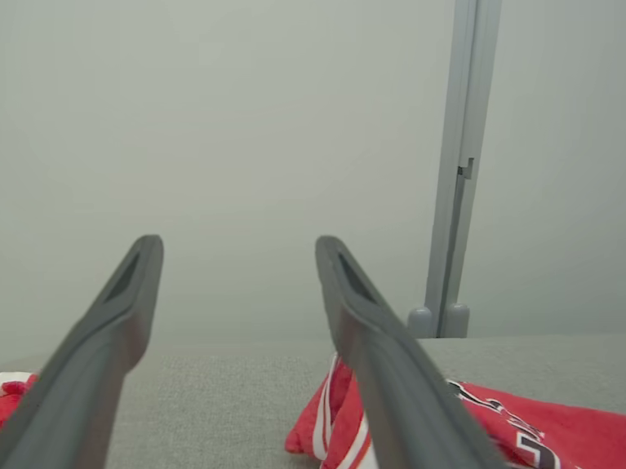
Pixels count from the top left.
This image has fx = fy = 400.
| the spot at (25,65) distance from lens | 532 mm |
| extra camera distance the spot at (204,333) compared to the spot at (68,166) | 124 mm |
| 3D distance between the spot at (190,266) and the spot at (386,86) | 421 mm |
